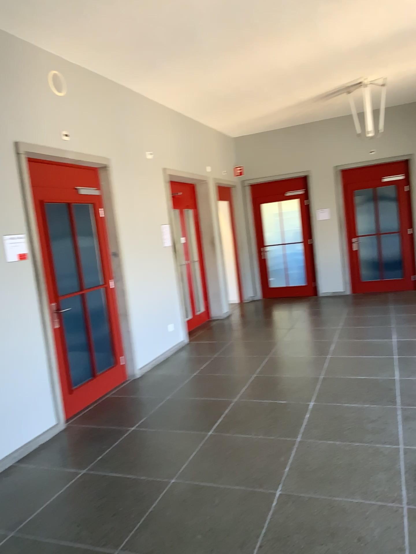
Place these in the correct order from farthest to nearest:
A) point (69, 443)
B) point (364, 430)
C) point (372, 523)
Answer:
point (69, 443), point (364, 430), point (372, 523)

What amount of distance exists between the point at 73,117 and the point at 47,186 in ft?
2.73

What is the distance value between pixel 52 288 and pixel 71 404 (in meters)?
1.08

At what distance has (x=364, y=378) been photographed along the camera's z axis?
4.31m

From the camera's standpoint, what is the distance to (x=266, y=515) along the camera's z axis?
2.49 m

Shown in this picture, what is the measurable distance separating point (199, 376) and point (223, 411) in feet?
3.30

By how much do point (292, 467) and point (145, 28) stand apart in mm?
3662

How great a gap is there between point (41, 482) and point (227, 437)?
4.33ft

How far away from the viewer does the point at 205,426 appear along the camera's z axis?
3676 millimetres

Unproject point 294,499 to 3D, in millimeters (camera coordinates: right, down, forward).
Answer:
(491, 1284, 2592)

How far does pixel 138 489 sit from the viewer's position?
2873 mm

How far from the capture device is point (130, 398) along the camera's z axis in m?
4.49

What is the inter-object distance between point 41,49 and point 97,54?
0.58 m

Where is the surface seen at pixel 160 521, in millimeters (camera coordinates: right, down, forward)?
(-255, 1373, 2533)

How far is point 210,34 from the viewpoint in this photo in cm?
430

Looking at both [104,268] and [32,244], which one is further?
[104,268]

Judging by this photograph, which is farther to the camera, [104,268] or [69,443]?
[104,268]

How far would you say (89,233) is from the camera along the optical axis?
4.72 meters

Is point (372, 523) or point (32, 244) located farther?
point (32, 244)

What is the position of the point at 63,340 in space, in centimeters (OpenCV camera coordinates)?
(-129, 62, 416)

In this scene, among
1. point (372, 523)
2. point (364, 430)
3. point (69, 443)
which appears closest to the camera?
point (372, 523)

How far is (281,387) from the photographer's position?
4328 millimetres

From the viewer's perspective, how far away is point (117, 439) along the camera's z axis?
11.8 feet
